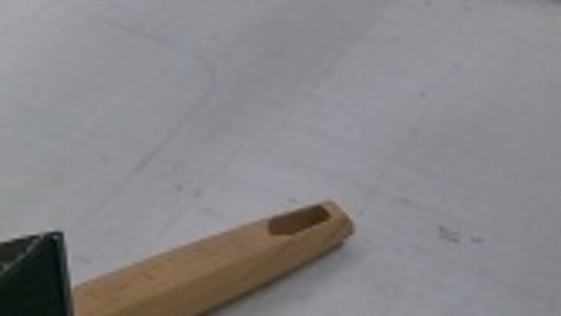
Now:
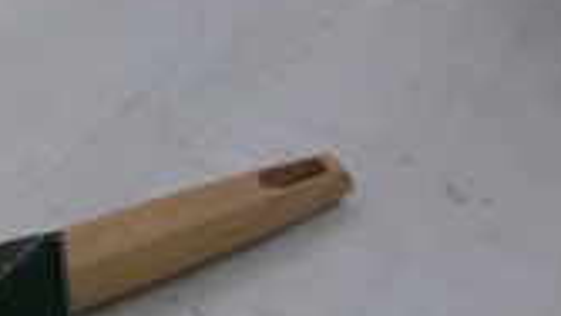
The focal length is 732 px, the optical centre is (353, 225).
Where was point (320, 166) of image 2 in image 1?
[324, 213]
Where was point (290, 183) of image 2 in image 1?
[296, 230]
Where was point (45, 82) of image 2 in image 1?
[69, 138]
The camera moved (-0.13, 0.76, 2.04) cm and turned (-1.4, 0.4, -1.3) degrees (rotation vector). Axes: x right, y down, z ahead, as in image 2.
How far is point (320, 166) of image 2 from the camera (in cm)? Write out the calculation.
Same point in image 1: (324, 213)
Lens distortion: small
Without the rotation = (324, 213) rotated by (1.4, -0.4, 1.3) degrees = (319, 194)
Shift in y = 194 - 166 = 28 px
Pixels from centre = 194 - 225 = -31 px
Depth = (focal length * move down - pixels from centre * move ahead) / shift = (732 * 0.76 - (-31) * 2.04) / 28 = (556.32 - (-63.24)) / 28 = 619.56 / 28 = 22.1 cm
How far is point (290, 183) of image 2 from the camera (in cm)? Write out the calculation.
Same point in image 1: (296, 230)
Lens distortion: small
Without the rotation = (296, 230) rotated by (1.4, -0.4, 1.3) degrees = (291, 211)
Shift in y = 211 - 183 = 28 px
Pixels from centre = 211 - 225 = -14 px
Depth = (focal length * move down - pixels from centre * move ahead) / shift = (732 * 0.76 - (-14) * 2.04) / 28 = (556.32 - (-28.56)) / 28 = 584.88 / 28 = 20.9 cm
